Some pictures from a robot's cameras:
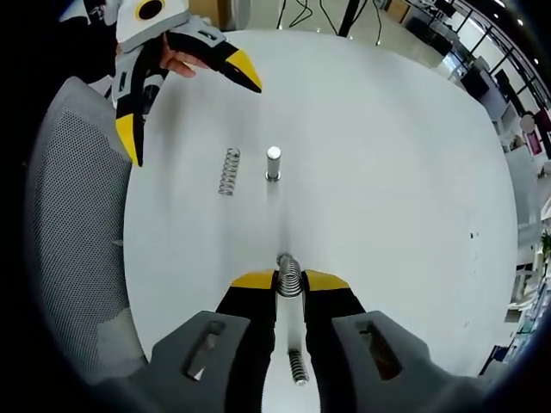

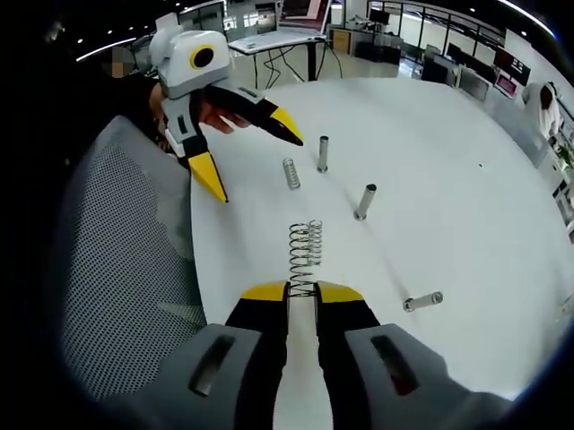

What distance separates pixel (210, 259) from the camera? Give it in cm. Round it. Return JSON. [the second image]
{"answer_cm": 21}
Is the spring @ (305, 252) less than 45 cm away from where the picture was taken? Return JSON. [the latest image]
{"answer": true}
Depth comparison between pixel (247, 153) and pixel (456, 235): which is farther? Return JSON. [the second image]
{"answer": "pixel (247, 153)"}
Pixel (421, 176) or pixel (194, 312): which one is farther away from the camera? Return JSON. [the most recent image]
{"answer": "pixel (421, 176)"}
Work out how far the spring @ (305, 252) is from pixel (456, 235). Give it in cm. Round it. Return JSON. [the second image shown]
{"answer_cm": 24}
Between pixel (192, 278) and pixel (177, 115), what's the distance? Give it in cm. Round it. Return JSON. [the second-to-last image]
{"answer_cm": 23}
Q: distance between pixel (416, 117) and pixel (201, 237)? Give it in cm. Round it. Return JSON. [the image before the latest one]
{"answer_cm": 42}
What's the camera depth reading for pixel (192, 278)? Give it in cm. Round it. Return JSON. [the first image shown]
{"answer_cm": 17}
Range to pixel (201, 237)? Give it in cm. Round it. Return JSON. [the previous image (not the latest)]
{"answer_cm": 18}
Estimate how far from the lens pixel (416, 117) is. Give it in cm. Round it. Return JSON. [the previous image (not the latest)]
{"answer_cm": 26}
